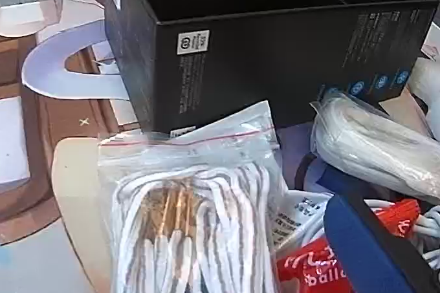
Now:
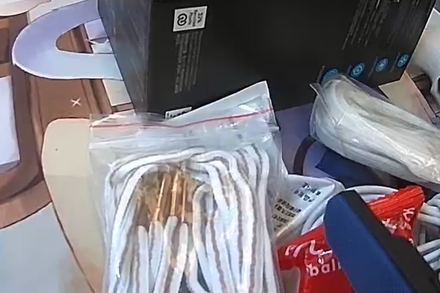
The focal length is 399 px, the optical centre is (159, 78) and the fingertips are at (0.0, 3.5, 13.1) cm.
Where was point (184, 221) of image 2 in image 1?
[188, 234]
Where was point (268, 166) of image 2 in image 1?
[269, 182]
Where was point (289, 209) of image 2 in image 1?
[289, 223]
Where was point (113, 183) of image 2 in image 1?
[120, 199]
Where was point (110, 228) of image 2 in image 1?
[117, 242]
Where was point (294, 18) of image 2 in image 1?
[293, 41]
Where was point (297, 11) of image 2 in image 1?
[296, 34]
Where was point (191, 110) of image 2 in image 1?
[195, 129]
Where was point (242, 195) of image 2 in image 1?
[243, 209]
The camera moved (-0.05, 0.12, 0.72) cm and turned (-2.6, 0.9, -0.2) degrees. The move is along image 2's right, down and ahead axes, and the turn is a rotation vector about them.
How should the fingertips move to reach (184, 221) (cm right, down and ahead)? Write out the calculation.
In image 1: (188, 234)
Lens distortion: too large to triangulate
Depth ≈ 12.3 cm
Right of the camera ≈ 0.8 cm
Down from the camera ≈ 4.6 cm
Offset = (right, down, depth) − fingertips = (0.8, 4.6, 12.3) − (0.0, 3.5, 13.1) = (0.8, 1.1, -0.8) cm
Between the fingers? yes
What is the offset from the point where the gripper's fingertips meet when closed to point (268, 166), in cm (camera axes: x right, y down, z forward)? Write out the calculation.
In image 1: (269, 182)
Lens distortion: small
Corrected for the turn = (269, 182) rotated by (2.6, -0.9, 0.2) degrees = (261, 163)
Shift in x = 261 − 268 = -7 px, too small to triangulate
Depth ≈ 14.0 cm
Right of the camera ≈ 4.0 cm
Down from the camera ≈ 3.3 cm
Offset = (right, down, depth) − fingertips = (4.0, 3.3, 14.0) − (0.0, 3.5, 13.1) = (4.0, -0.2, 0.9) cm
Between the fingers? maybe
